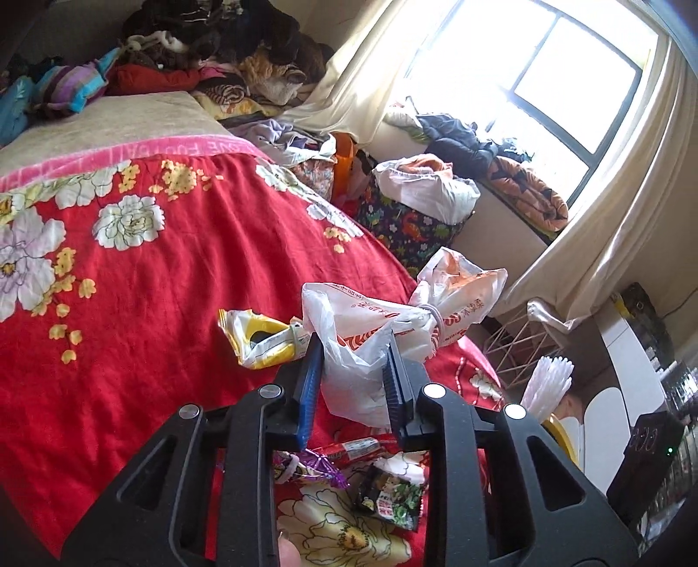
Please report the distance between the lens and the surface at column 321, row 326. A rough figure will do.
~4 in
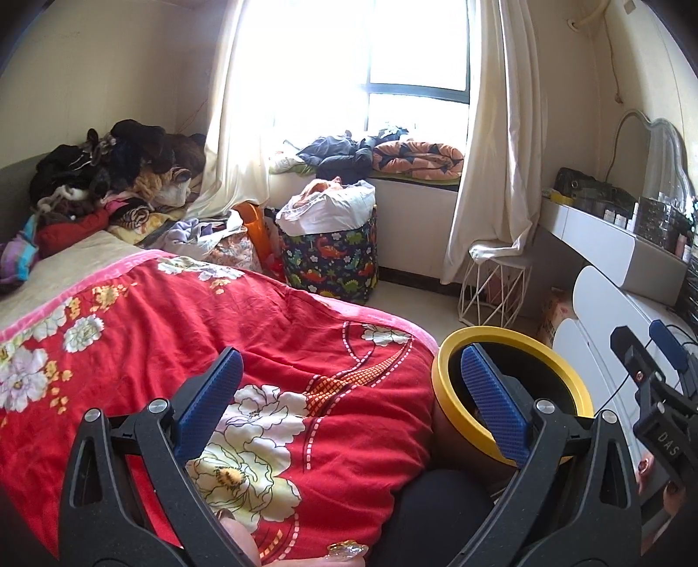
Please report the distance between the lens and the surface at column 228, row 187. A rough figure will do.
~63 in
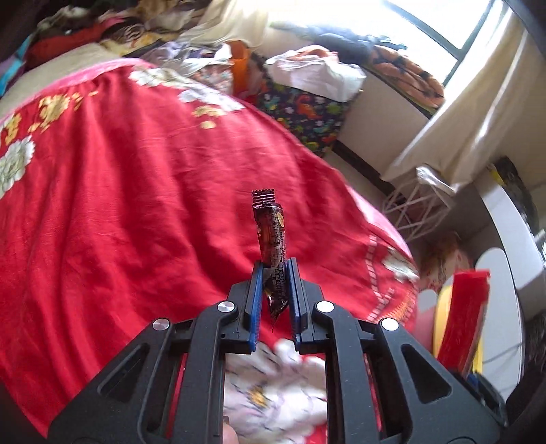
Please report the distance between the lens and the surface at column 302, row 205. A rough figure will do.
~9 in
